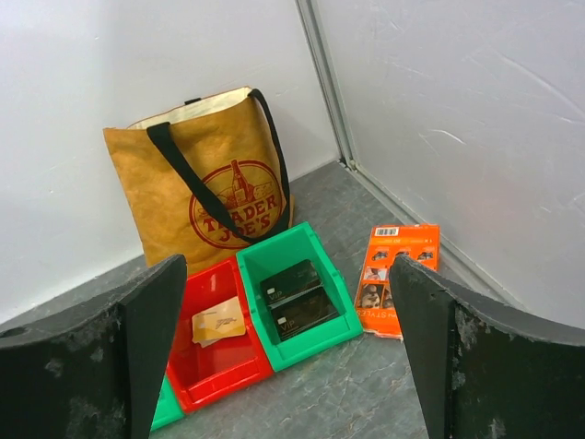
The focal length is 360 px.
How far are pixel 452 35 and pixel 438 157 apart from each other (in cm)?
16.7

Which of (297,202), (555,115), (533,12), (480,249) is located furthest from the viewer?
(297,202)

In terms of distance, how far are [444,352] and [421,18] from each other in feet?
1.341

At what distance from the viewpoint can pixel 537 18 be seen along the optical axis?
275 mm

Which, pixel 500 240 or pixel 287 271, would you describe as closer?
pixel 500 240

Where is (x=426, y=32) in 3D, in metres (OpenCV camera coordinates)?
(0.150, -0.209, 0.402)

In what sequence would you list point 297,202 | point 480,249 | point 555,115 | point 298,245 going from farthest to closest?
point 297,202
point 298,245
point 480,249
point 555,115

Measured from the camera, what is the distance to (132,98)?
0.666 metres

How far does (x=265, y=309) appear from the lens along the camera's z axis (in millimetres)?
511

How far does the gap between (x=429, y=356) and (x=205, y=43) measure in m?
0.692

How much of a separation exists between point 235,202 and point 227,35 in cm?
33.3

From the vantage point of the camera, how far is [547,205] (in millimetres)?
347

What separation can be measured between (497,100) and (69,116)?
0.679 m

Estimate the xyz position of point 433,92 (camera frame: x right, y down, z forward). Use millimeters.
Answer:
(172, -155, 440)

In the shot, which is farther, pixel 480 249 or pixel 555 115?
pixel 480 249

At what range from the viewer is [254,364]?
43.8 cm

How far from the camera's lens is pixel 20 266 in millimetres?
747

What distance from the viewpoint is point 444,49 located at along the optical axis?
0.387 metres

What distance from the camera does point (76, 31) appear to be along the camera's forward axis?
1.952 ft

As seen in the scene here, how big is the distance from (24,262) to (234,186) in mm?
533

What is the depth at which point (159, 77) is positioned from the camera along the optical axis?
665 millimetres

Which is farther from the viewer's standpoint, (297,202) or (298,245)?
(297,202)

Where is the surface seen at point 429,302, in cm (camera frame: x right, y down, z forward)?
(4.1, 2.5, 10.8)
